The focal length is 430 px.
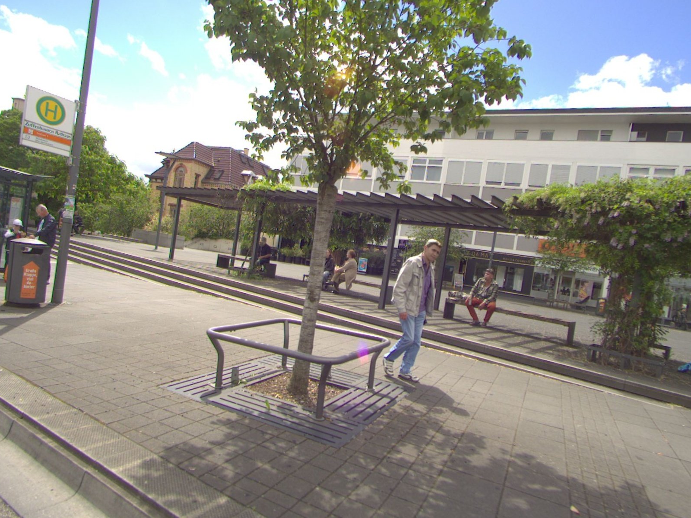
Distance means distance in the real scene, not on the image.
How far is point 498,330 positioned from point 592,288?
23.6 meters

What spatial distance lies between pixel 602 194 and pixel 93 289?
10.6 metres

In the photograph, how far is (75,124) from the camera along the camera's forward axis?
7366 millimetres

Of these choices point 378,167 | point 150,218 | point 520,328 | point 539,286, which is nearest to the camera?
point 378,167

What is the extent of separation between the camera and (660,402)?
5650 mm

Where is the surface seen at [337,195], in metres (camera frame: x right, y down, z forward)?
(-0.09, -0.62, 4.30)

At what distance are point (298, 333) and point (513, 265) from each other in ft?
89.6

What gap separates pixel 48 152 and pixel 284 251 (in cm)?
2675

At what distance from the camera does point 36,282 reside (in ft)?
22.1

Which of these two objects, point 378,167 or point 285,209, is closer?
point 378,167

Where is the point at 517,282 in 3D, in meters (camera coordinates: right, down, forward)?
(12.86, 1.70, 32.03)

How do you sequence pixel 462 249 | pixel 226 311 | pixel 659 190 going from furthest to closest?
pixel 462 249
pixel 226 311
pixel 659 190

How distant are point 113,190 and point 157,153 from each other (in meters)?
4.84

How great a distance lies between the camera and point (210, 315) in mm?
8117

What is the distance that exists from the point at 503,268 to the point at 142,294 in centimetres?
2814

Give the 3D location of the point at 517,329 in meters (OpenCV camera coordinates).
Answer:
(4.36, 1.73, 10.82)

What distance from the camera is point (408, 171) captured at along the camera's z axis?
529 centimetres

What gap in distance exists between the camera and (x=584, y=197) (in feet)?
23.7

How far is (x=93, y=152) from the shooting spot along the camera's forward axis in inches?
1005

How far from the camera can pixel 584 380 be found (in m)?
6.23

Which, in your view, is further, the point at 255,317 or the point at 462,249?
the point at 462,249

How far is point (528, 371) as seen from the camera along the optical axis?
21.1 ft

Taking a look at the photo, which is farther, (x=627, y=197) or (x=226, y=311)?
(x=226, y=311)
